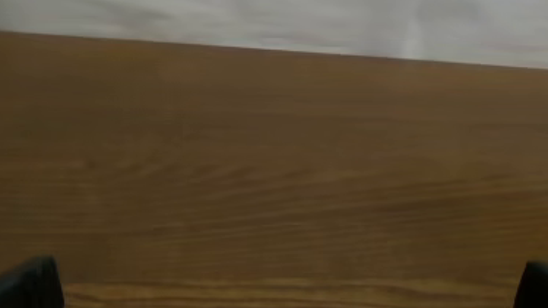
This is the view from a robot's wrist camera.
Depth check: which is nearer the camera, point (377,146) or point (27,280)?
Point (27,280)
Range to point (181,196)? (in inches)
14.9 inches
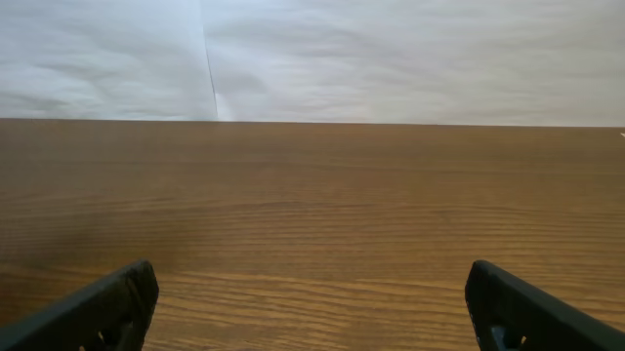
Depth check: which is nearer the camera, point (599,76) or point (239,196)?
Point (239,196)
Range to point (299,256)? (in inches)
13.3 inches
